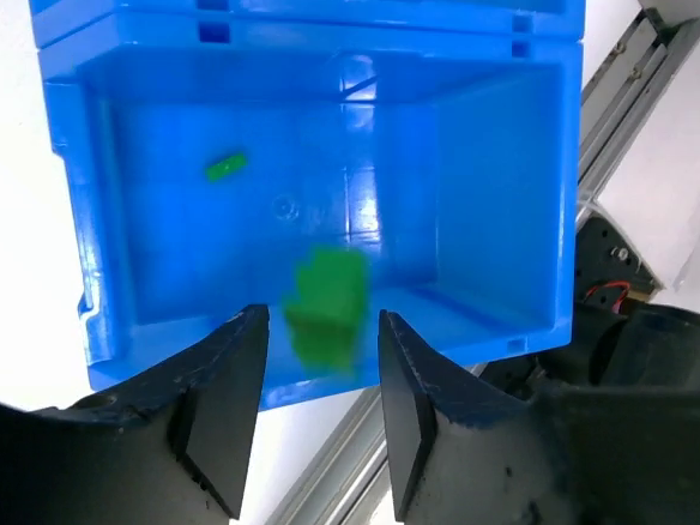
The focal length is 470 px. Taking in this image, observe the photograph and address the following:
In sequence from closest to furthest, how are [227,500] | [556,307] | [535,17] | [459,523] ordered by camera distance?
[459,523], [227,500], [535,17], [556,307]

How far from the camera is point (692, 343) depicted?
0.869 feet

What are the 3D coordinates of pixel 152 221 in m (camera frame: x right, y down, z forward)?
(-0.112, -0.023, 0.263)

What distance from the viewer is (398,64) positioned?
20.7 centimetres

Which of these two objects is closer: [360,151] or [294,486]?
[360,151]

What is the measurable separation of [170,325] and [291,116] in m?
0.143

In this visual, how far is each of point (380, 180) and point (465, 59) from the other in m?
0.118

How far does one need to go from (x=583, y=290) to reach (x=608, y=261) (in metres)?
0.034

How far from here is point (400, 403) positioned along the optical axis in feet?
0.316

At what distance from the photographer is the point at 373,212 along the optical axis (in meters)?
0.315

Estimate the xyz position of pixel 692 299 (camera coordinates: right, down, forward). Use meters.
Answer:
(0.327, 0.035, 0.453)

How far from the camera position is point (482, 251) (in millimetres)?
291

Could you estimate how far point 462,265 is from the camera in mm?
312

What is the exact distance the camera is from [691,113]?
0.408 metres

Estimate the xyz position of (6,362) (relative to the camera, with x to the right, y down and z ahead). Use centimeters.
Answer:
(-18.8, 5.5, 25.0)

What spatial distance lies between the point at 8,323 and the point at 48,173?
0.084 metres

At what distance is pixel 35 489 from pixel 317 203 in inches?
10.36

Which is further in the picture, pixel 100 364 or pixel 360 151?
pixel 360 151

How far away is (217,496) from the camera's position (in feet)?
0.308

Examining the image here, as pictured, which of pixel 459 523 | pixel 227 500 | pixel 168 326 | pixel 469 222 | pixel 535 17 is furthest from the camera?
pixel 469 222

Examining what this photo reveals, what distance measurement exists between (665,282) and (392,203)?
28.7 cm

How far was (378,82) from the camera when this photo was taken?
24.3 centimetres

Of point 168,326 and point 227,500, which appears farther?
point 168,326
